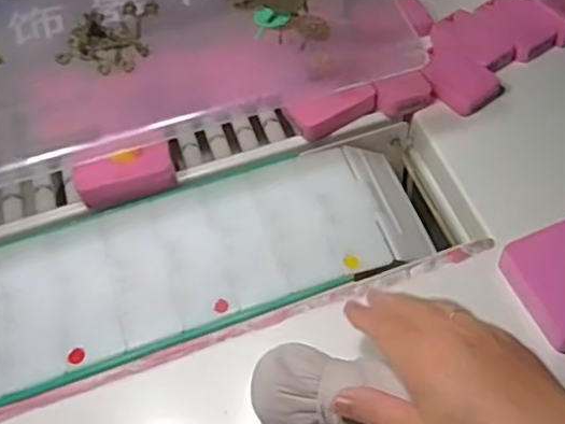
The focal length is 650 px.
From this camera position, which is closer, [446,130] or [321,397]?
[321,397]

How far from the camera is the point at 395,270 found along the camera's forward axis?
1.535 ft

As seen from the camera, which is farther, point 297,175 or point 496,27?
point 496,27

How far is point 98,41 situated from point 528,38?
366 mm

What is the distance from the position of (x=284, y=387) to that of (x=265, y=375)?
0.02 m

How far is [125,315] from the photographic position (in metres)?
0.46

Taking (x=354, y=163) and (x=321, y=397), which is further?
(x=354, y=163)

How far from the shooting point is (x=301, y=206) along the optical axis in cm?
48.8

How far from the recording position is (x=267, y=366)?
382 millimetres

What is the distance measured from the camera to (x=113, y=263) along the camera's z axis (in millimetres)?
477

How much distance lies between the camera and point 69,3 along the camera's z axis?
496 mm

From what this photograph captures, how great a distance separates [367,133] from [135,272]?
21.7 cm

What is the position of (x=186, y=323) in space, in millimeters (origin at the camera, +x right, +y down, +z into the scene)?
(-62, 74, 450)

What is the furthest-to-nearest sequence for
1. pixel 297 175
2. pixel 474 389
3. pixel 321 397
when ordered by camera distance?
pixel 297 175 → pixel 321 397 → pixel 474 389

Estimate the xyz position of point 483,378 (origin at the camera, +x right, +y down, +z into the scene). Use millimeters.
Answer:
(96, 79, 303)

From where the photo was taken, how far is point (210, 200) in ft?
1.65

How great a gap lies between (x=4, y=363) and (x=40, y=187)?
0.15 m

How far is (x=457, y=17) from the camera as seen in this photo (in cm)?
58.6

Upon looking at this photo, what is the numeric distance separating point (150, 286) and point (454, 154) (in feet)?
0.88

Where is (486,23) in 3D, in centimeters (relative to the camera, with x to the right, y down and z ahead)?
(18.9, -17.4, 57.4)

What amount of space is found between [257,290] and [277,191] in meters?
0.08

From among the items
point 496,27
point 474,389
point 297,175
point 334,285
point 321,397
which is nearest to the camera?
point 474,389

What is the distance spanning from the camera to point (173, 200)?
0.51 m
